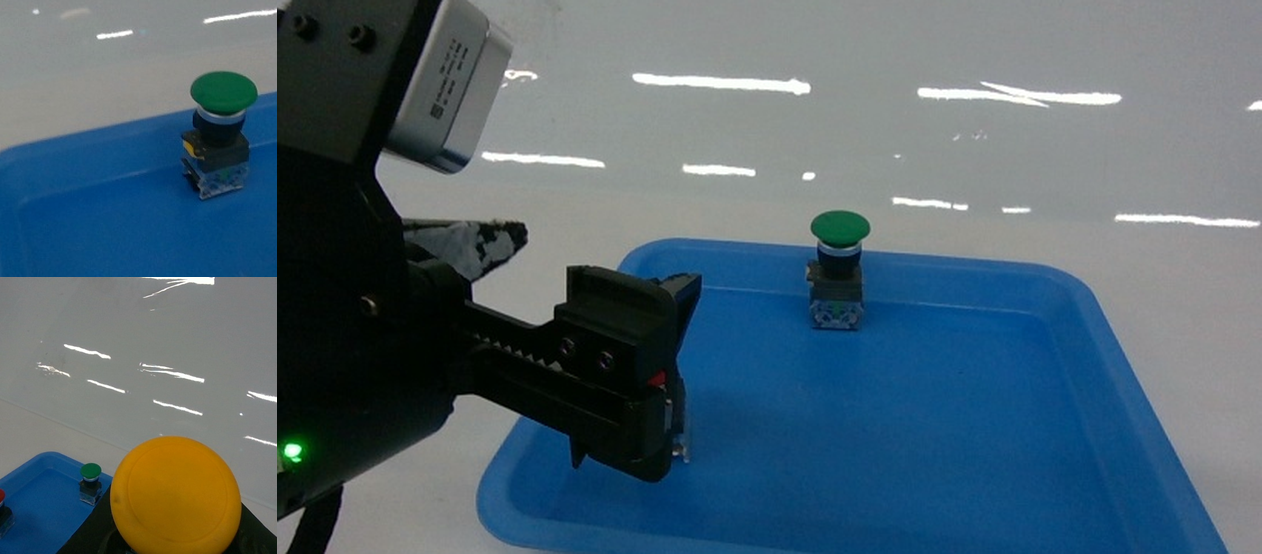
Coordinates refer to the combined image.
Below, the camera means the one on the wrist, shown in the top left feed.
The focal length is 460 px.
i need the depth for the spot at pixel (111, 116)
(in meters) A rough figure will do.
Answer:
About 0.38 m.
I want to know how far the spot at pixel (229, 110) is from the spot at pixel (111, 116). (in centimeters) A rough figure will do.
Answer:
About 15 cm.
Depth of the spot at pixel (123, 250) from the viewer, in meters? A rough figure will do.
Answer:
About 0.26 m.
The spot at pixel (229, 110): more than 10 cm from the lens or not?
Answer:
Yes.
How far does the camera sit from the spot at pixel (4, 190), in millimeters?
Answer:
About 281 mm.
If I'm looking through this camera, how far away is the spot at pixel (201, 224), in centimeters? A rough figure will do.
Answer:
About 28 cm.
